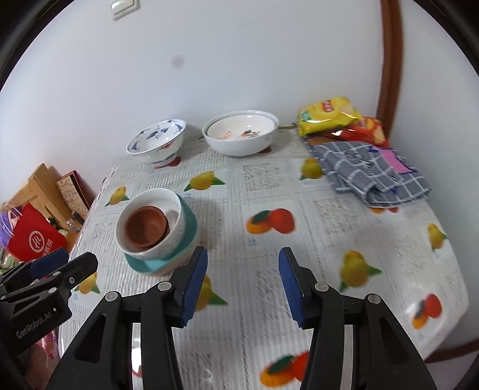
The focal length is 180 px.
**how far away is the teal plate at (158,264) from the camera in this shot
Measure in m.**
Depth: 0.23 m.

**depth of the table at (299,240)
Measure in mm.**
About 284 mm from the camera.

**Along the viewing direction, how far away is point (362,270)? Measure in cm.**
Depth: 23 cm.

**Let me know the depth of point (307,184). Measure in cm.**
The camera is 36 cm from point (307,184).

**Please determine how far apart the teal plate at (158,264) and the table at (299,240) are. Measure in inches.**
They're about 9 in apart.

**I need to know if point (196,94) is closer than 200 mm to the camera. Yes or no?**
no

